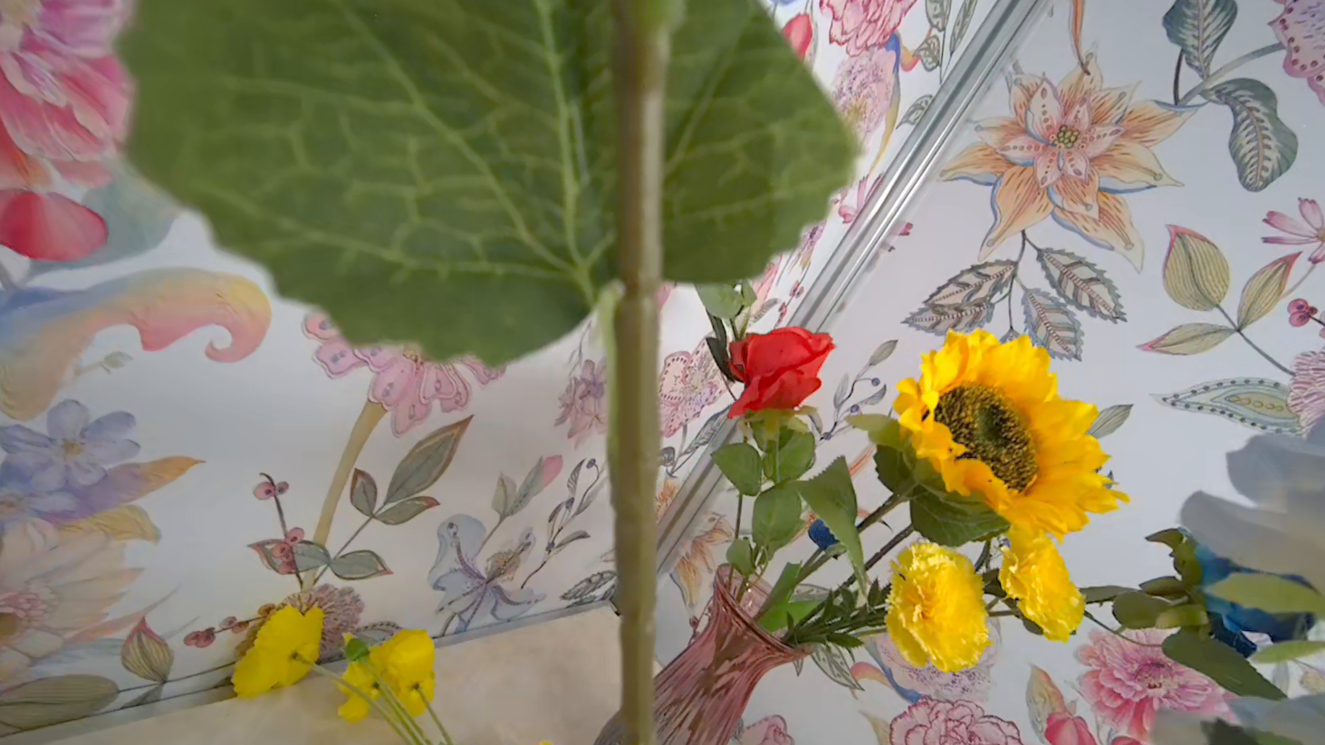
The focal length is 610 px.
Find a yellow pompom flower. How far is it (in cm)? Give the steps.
Position in the image: (936, 617)
Endpoints: (888, 598), (986, 615)
Size in the image = √((986 − 888)² + (615 − 598)²) = 99 px
Real size ≈ 6.0 cm
Depth = focal length × real size / size in the image = 610 × 6.0 / 99 = 37.0 cm
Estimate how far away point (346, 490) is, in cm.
42.3
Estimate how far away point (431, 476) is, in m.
0.47
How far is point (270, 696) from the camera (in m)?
0.44
